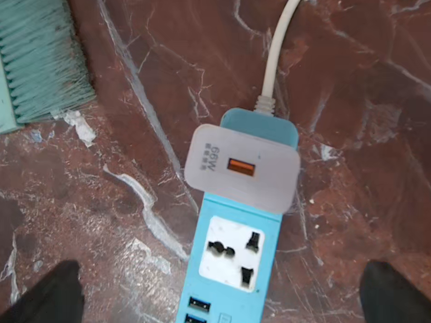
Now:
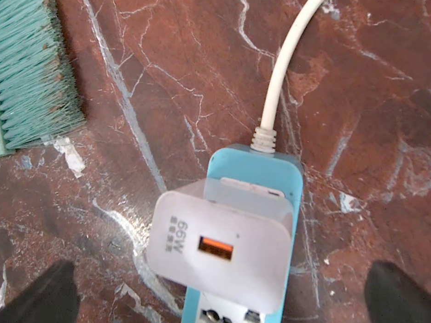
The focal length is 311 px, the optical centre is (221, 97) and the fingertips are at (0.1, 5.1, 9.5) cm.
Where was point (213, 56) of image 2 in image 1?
[212, 36]
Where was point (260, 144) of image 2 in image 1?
[261, 106]
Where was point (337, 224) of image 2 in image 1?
[319, 170]
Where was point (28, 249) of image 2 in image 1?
[38, 216]
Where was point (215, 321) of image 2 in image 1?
[219, 252]
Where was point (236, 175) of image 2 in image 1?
[243, 129]
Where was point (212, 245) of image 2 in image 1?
[238, 165]
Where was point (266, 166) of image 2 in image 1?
[268, 122]
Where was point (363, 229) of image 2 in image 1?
[340, 172]
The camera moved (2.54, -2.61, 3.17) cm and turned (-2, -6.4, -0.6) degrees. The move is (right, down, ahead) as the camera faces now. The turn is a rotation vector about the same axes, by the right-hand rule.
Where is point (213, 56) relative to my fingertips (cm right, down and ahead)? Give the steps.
In image 1: (212, 36)
Lens distortion: small
Without the rotation = (212, 36) rotated by (2, 6.4, 0.6) degrees = (248, 25)
Shift in x = 248 - 213 = 35 px
Pixels from centre = 248 - 221 = 27 px
Depth = (focal length · move right - pixels from centre · move ahead) / shift = (311 · 2.54 - 27 · 3.17) / 35 = (789.94 - 85.59) / 35 = 704.35 / 35 = 20.1 cm
Right of the camera ≈ -0.5 cm
Down from the camera ≈ -2.4 cm
From the fingertips = (right, down, depth) - fingertips = (-0.5, -2.4, 20.1) - (0.1, 5.1, 9.5) = (-0.6, -7.5, 10.6) cm
Between the fingers? no
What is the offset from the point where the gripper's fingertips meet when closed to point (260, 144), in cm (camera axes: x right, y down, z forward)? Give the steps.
In image 1: (261, 106)
Lens distortion: small
Without the rotation = (261, 106) rotated by (2, 6.4, 0.6) degrees = (297, 96)
Shift in y = 96 - 144 = -48 px
Pixels from centre = 96 - 97 = -1 px
Depth = (focal length · move down - pixels from centre · move ahead) / shift = (311 · (-2.61) - (-1) · 3.17) / (-48) = (-811.71 - (-3.17)) / (-48) = -808.54 / (-48) = 16.8 cm
Right of the camera ≈ 2.1 cm
Down from the camera ≈ 2.4 cm
From the fingertips = (right, down, depth) - fingertips = (2.1, 2.4, 16.8) - (0.1, 5.1, 9.5) = (2.0, -2.7, 7.3) cm
Between the fingers? no
